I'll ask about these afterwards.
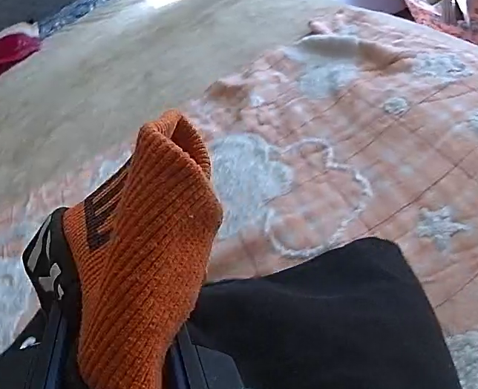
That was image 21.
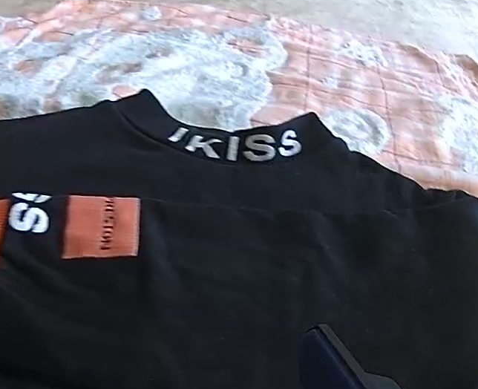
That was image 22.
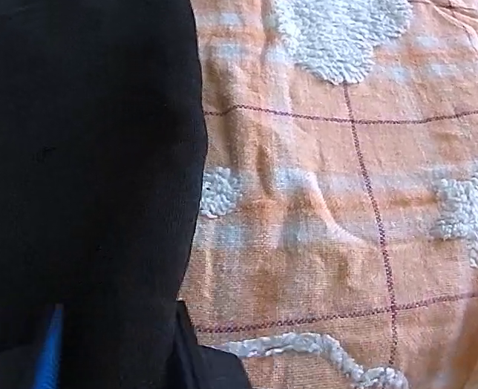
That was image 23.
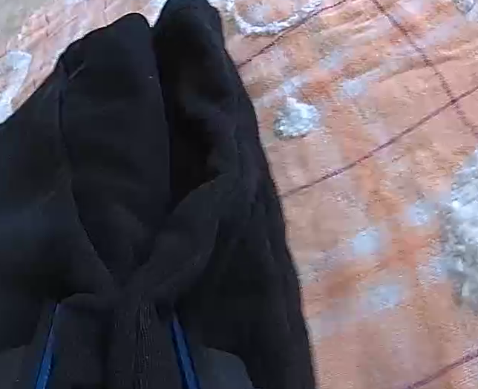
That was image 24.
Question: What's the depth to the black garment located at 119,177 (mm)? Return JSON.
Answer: {"value_mm": 143}

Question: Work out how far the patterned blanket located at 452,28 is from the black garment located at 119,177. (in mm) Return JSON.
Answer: {"value_mm": 135}

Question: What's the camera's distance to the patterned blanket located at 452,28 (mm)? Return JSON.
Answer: {"value_mm": 153}

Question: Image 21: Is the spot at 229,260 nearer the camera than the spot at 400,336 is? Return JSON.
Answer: {"value": false}

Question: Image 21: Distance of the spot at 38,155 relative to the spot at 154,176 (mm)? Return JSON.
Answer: {"value_mm": 602}

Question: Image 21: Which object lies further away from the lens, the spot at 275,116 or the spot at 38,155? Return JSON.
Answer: {"value": "spot at 38,155"}

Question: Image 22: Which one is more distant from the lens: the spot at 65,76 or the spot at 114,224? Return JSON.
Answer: {"value": "spot at 65,76"}

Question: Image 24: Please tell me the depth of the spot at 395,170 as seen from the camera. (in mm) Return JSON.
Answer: {"value_mm": 144}

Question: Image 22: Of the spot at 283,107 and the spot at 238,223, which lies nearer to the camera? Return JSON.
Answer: {"value": "spot at 238,223"}

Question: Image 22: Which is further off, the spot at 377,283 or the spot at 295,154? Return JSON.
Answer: {"value": "spot at 295,154"}

